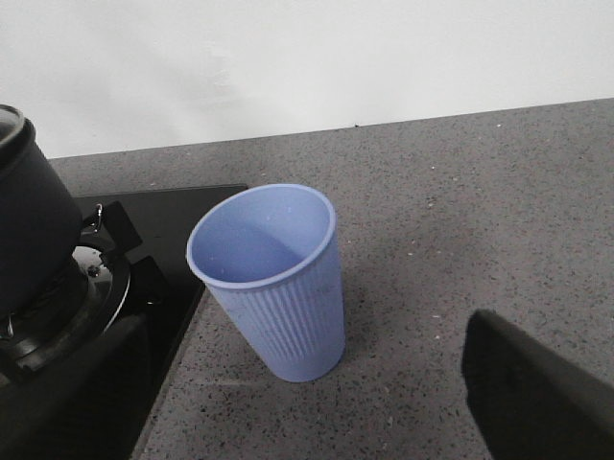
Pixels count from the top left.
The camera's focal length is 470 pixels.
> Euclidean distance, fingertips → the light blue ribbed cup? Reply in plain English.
0.185m from the fingertips.
